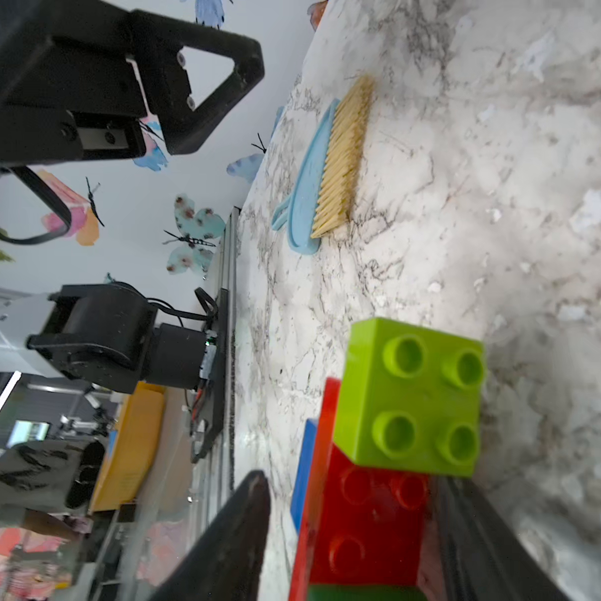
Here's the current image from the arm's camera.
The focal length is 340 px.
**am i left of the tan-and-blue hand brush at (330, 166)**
No.

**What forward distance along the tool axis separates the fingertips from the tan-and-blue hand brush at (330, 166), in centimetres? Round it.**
Around 19 centimetres to go.

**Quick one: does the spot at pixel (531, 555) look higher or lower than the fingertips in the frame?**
The spot at pixel (531, 555) is lower in the frame.

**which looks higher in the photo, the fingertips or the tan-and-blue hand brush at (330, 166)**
In the photo, the tan-and-blue hand brush at (330, 166) appears higher than the fingertips.

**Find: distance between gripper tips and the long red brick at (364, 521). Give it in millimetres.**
10 millimetres, roughly.

